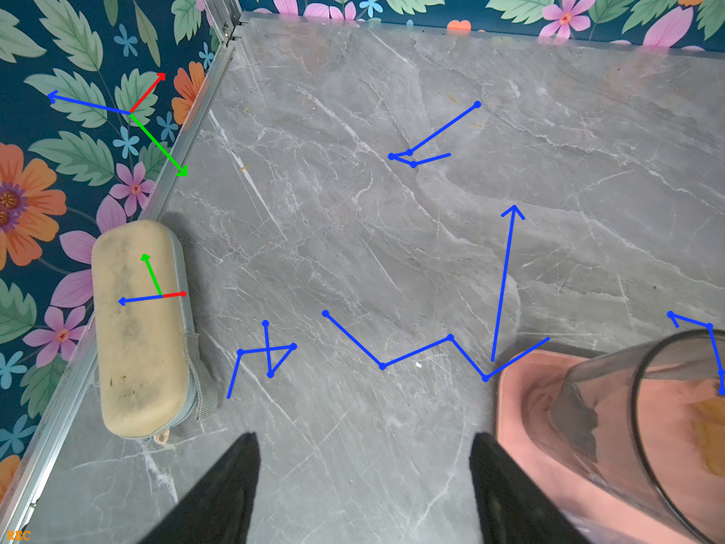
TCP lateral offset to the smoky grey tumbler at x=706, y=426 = Right: 0.195 metres.
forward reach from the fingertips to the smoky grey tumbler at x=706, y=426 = 0.057 metres.
